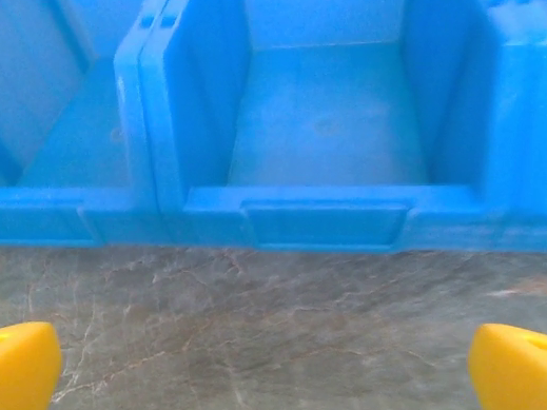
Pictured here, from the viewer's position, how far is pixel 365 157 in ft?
0.886

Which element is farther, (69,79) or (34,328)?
(69,79)

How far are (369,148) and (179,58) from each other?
0.142 meters

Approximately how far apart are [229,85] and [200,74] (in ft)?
0.209

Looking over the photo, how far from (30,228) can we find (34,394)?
155 mm

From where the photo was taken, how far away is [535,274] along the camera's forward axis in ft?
0.699

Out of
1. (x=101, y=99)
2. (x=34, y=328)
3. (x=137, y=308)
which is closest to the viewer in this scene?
(x=34, y=328)

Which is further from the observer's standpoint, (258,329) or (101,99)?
(101,99)

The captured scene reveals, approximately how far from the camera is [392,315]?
207mm

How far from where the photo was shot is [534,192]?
169 mm

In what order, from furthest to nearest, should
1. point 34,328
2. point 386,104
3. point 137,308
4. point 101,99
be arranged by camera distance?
point 101,99 → point 386,104 → point 137,308 → point 34,328

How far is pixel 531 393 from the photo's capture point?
0.078 meters

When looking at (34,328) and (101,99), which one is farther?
(101,99)

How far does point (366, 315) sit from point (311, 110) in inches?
6.27

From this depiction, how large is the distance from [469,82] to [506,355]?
0.461 ft

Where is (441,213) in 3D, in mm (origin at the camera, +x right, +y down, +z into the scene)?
(71, 3, 177)

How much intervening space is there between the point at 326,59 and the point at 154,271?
22.3cm

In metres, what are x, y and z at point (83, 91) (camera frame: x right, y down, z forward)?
(-0.166, -0.099, 0.351)

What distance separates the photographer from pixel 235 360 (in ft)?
0.656

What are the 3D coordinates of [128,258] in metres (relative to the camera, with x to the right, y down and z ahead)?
(-0.086, 0.032, 0.242)

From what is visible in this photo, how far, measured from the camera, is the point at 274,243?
0.208 m

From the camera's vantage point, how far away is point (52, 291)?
233 mm

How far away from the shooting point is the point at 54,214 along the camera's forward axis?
0.204 meters
